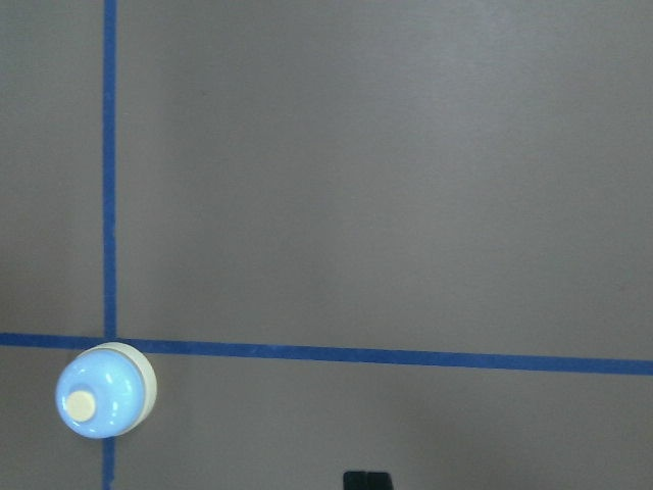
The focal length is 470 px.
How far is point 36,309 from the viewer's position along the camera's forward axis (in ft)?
1.178

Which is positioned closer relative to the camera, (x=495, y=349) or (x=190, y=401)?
(x=495, y=349)

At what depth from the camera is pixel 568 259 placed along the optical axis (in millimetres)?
322

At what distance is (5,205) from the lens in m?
0.362

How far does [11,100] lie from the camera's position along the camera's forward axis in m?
0.361

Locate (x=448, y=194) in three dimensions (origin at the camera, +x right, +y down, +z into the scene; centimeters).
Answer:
(8.5, -3.4, 32.9)

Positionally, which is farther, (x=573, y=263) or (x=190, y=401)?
(x=190, y=401)

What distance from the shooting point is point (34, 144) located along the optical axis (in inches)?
14.15

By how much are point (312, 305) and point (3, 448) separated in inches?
10.52

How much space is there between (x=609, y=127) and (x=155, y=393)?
372 mm

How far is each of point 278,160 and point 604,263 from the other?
23.7 cm

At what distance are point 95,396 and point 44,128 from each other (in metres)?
0.205

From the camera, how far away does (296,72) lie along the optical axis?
0.339 m

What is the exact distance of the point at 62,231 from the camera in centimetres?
35.7

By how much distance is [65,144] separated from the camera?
35.7cm

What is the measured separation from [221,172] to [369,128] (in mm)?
112

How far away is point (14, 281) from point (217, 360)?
17.1cm

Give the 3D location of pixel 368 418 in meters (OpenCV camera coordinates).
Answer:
(0.030, 0.124, 0.334)

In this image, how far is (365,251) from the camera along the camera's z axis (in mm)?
335

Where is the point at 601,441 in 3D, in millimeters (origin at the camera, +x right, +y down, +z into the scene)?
(187, 135, 319)
